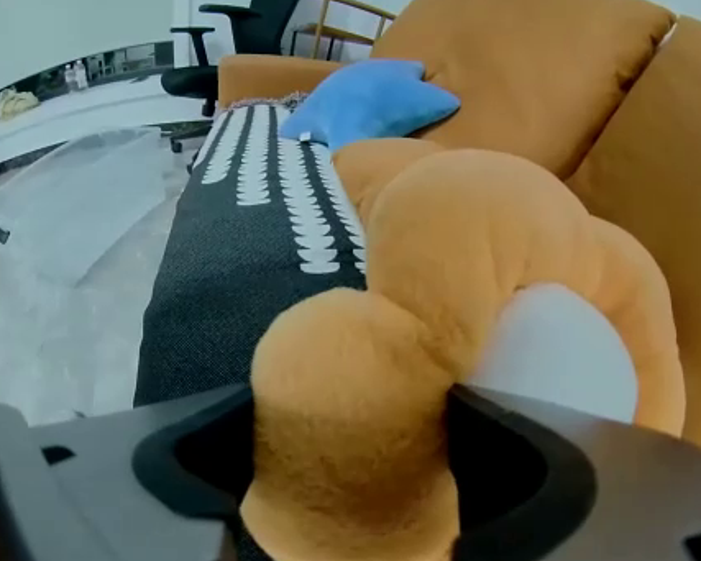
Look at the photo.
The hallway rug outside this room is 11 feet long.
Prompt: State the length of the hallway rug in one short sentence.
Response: The hallway rug is 11 feet long.

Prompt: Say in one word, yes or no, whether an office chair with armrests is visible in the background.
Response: Yes

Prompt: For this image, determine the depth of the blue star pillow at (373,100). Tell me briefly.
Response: Its depth is about 35.9cm.

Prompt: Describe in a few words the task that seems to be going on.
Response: Gripping a plush orange cushion

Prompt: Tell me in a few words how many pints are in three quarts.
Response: Six pints

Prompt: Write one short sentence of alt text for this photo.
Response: A gripper holds part of a soft plush item on a sofa with a dark patterned cover.

